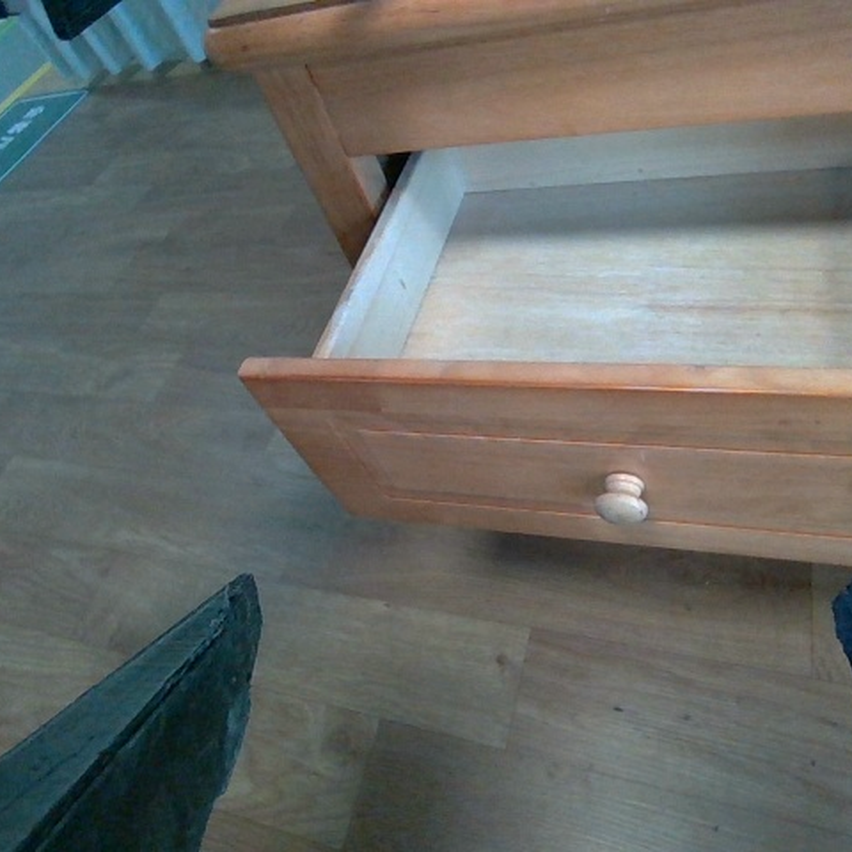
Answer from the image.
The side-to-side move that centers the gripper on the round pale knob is 5.7 cm right.
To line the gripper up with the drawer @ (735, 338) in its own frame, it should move 14.3 cm right and 8.9 cm down.
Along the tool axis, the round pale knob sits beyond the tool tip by 18.8 cm.
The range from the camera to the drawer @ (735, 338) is 41.7 cm.
